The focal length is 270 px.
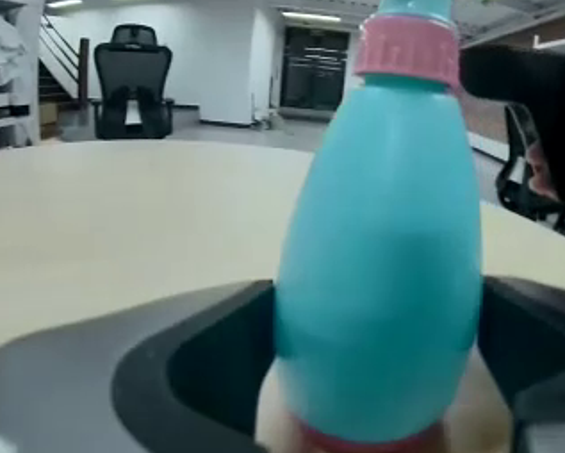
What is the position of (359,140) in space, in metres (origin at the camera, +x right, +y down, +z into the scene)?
(0.027, -0.031, 0.093)

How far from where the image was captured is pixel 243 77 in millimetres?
4785

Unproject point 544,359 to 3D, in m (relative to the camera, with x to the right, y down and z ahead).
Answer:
(0.101, 0.066, 0.079)

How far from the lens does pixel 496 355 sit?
0.099m

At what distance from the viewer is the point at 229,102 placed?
5097 mm

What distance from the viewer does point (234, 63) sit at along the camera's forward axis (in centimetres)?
467.7

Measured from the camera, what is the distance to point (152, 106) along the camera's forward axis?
5.934 feet

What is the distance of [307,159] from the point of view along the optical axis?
1.681ft

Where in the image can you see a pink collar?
(405, 47)

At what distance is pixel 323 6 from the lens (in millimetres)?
4197

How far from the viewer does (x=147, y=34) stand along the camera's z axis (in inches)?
59.55
